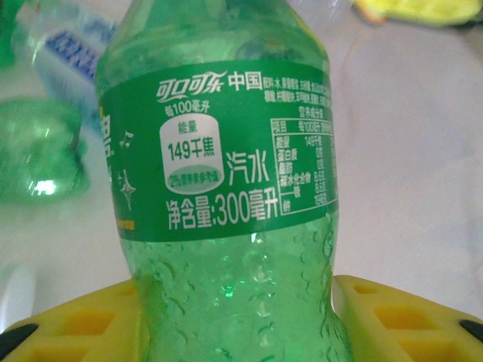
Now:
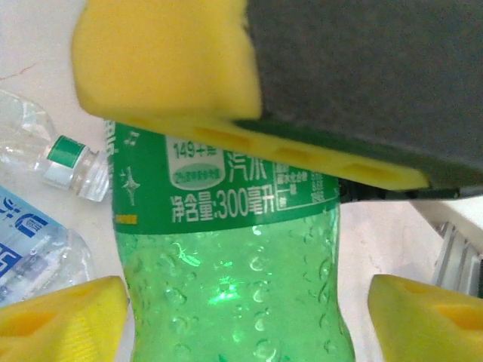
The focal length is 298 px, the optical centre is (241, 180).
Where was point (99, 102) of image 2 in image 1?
moved
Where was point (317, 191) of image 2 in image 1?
moved
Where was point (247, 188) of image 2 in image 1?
moved
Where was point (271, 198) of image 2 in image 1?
moved
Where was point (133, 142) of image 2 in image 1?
moved
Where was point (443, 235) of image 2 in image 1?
out of view
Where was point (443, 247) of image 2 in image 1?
out of view
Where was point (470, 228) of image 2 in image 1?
out of view
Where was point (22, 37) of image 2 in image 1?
out of view
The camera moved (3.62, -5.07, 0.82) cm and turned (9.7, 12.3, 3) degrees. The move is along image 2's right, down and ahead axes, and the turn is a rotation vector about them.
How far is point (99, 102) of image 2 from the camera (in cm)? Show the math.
In image 1: it moved, so can't triangulate
Estimated depth ≈ 3.8 cm
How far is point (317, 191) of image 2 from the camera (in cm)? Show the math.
In image 1: it moved, so can't triangulate
Estimated depth ≈ 7.4 cm
